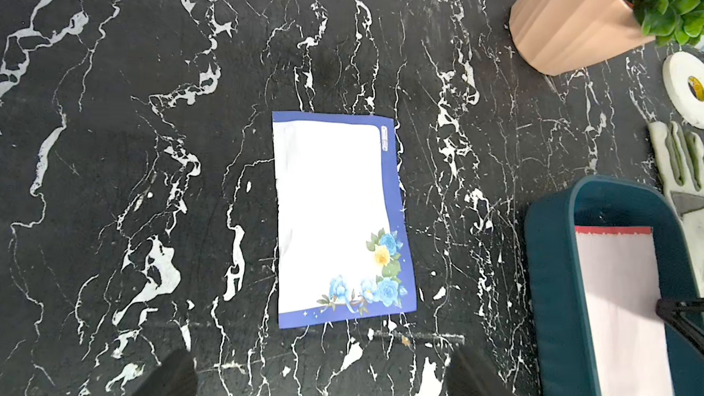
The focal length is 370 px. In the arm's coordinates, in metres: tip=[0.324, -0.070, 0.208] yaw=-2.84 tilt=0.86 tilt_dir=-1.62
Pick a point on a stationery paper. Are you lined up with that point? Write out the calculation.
Stationery paper: at (344, 258)
Where the gripper would land if it went straight down: (227, 319)
Offset right in the picture ≈ 0.090 m
Offset up in the picture ≈ 0.042 m
Picture right, in the arm's axes = (cos(yaw), sin(yaw)) = (cos(-2.84), sin(-2.84)) = (-0.955, -0.297)
Picture up, in the arm's axes = (-sin(yaw), cos(yaw)) = (0.297, -0.955)
Move = offset right × picture right + offset up × picture up = 0.090 × (-0.955, -0.297) + 0.042 × (0.297, -0.955) = (-0.073, -0.067) m
Target = tip + move = (0.324, -0.070) + (-0.073, -0.067) = (0.251, -0.137) m
Distance to move = √((-0.073)² + (-0.067)²) = 0.099 m
Lined up (within 0.02 m)? 0.099 ≥ 0.02, so no
